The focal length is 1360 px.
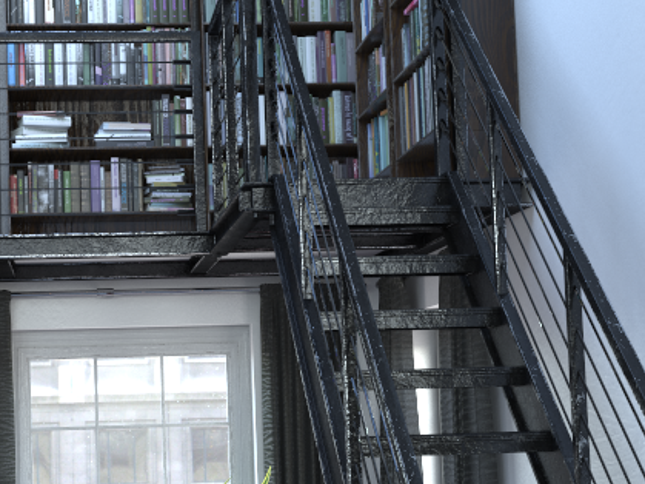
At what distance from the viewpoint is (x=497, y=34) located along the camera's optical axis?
4703 millimetres

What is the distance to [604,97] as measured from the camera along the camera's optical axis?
3977 mm

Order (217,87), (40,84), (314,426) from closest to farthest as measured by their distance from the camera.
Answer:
1. (314,426)
2. (217,87)
3. (40,84)

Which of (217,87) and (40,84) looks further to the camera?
(40,84)

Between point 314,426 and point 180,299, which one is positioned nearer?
point 314,426

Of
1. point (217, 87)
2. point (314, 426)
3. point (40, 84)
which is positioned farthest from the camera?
point (40, 84)

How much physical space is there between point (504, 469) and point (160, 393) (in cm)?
213

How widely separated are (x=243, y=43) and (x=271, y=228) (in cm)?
62

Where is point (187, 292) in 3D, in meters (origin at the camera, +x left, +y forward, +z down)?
(0.63, 6.33, 0.23)

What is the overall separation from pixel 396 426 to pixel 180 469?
3.76 m

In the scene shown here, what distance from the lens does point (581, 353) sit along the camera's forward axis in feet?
11.2

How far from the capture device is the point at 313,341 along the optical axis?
3.71 meters

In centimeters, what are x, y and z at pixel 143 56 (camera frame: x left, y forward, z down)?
(82, 624, -85)

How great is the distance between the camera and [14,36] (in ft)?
18.0

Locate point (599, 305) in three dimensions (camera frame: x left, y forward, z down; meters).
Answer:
(-0.64, 3.23, 0.15)

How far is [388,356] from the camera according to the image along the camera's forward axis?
6058 millimetres

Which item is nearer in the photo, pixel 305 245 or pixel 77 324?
pixel 305 245

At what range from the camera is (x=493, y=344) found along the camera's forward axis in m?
4.05

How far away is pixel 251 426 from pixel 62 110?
1754mm

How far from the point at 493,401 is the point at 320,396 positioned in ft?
4.80

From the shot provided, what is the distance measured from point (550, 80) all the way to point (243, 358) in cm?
263

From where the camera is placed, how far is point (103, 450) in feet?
21.0

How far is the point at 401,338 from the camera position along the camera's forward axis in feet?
19.6
